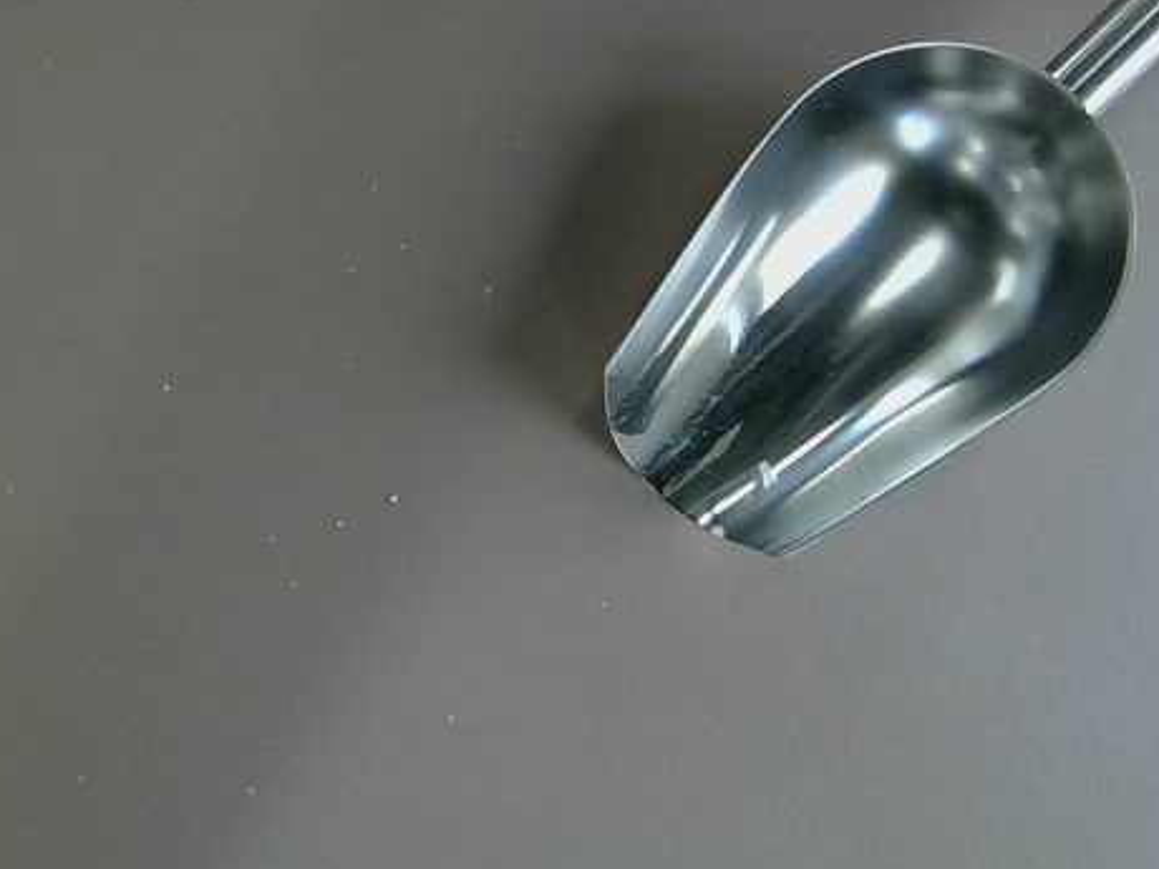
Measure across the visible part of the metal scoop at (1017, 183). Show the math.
Real size ≈ 8.3 cm
Endpoints: (884, 50), (1119, 285)
Apparent size = √((1119 - 884)² + (285 - 50)²) = 332 px
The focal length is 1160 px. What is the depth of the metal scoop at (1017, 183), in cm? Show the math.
Depth = focal length · real size / apparent size = 1160 · 8.3 / 332 = 29.0 cm
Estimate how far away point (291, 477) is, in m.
0.322
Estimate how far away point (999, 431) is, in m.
0.331
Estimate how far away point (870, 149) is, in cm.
31.1
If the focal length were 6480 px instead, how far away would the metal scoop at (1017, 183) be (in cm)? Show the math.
Depth = focal length · real size / apparent size = 6480 · 8.3 / 332 = 162.0 cm
